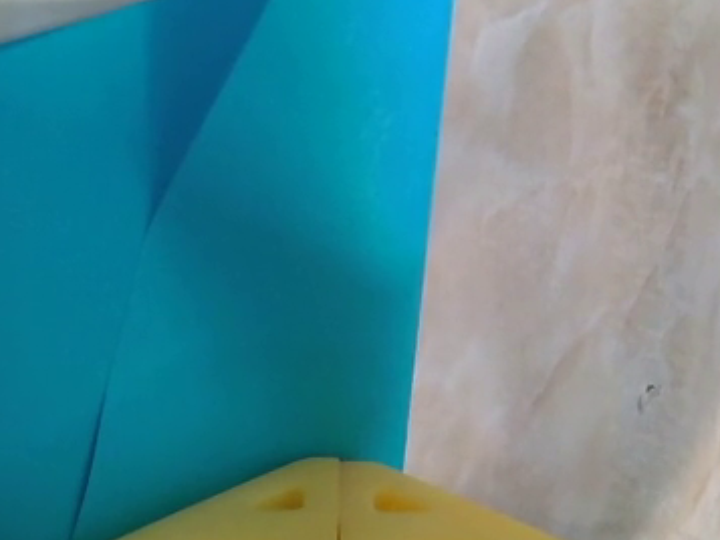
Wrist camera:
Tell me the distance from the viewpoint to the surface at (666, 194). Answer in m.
0.179 m
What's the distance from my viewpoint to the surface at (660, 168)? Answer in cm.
17.3 cm
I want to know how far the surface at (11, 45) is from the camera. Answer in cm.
6.1 cm
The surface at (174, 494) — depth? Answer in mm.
82 mm
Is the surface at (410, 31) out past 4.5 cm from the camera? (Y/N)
Y
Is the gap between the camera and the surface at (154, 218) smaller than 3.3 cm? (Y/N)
N
